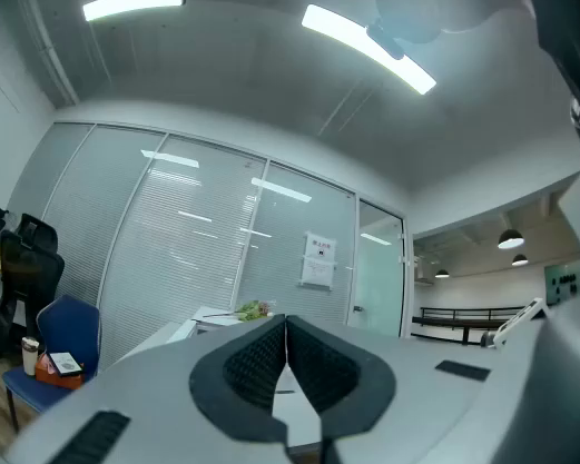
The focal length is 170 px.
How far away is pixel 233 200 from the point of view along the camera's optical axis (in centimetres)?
153.4

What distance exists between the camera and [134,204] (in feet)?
3.937

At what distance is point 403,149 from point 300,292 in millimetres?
3054

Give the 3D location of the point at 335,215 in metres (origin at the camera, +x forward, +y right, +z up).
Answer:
(1.879, 0.522, 0.190)

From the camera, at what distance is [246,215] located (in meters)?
1.544

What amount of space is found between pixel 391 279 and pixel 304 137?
2.244 m

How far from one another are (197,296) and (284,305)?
2.483 ft

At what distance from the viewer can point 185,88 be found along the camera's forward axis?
1.654m

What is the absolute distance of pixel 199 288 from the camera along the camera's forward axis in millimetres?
1255

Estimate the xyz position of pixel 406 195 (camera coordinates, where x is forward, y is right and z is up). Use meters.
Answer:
(2.544, 2.020, 0.629)

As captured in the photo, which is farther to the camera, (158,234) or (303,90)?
(303,90)

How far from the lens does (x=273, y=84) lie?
1.951 meters

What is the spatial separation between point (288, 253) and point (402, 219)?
200.8 cm

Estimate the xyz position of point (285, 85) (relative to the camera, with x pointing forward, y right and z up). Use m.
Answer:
(1.951, -0.052, 2.117)

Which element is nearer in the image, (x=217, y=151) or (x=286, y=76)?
(x=217, y=151)

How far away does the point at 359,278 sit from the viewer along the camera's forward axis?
1852 millimetres

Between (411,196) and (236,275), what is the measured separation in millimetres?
3000

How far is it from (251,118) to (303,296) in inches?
85.19

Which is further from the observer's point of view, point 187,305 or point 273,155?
point 273,155

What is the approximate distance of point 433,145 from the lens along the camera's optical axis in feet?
7.171

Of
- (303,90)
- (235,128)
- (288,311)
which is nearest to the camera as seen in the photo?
(288,311)

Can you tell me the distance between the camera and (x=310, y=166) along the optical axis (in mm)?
1948

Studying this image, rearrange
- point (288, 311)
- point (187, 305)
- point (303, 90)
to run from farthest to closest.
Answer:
1. point (303, 90)
2. point (288, 311)
3. point (187, 305)
